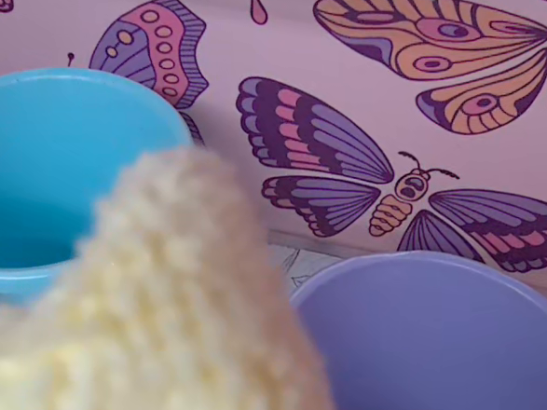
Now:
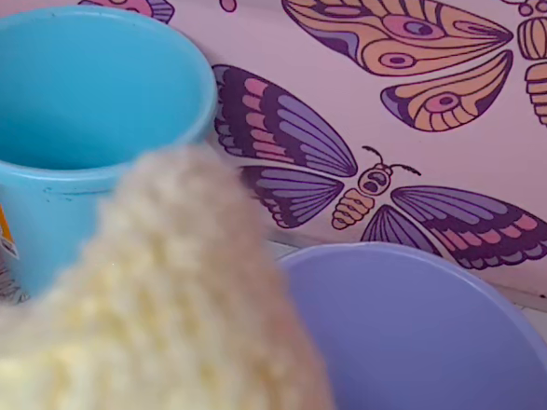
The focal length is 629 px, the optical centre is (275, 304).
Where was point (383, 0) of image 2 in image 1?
[417, 4]
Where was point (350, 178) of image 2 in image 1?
[387, 184]
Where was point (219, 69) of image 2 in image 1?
[252, 81]
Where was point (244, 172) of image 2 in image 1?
[278, 182]
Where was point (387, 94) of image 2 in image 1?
[422, 98]
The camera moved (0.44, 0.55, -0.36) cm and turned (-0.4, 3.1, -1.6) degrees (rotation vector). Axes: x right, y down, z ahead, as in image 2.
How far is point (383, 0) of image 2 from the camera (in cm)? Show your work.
In image 1: (417, 4)
Lens distortion: small, but non-square pixels can throw off triangulation
Depth by eye ~ 50.7 cm
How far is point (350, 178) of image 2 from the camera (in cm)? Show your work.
In image 1: (387, 184)
Lens distortion: small, but non-square pixels can throw off triangulation
Depth by eye ~ 62.8 cm
